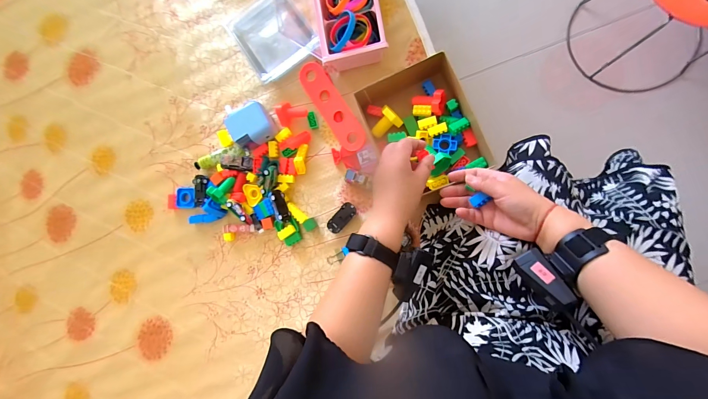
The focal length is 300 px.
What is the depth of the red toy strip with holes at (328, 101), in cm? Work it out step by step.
Edges: (304, 63), (360, 150)
Physical size ≈ 20.2 cm
Size in the image = √((360 - 304)² + (150 - 63)²) = 103 px
Distance = focal length × physical size / size in the image = 300 × 20.2 / 103 = 58.8 cm
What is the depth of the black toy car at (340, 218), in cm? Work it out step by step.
Edges: (353, 205), (329, 231)
Physical size ≈ 6.9 cm
Size in the image = √((353 - 329)² + (231 - 205)²) = 35 px
Distance = focal length × physical size / size in the image = 300 × 6.9 / 35 = 59.1 cm
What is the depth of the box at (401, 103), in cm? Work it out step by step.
Edges: (439, 52), (492, 166)
Physical size ≈ 22.2 cm
Size in the image = √((492 - 439)² + (166 - 52)²) = 126 px
Distance = focal length × physical size / size in the image = 300 × 22.2 / 126 = 52.9 cm
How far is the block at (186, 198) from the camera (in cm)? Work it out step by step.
Edges: (185, 187), (185, 209)
Physical size ≈ 4.6 cm
Size in the image = 209 - 187 = 22 px
Distance = focal length × physical size / size in the image = 300 × 4.6 / 22 = 62.7 cm
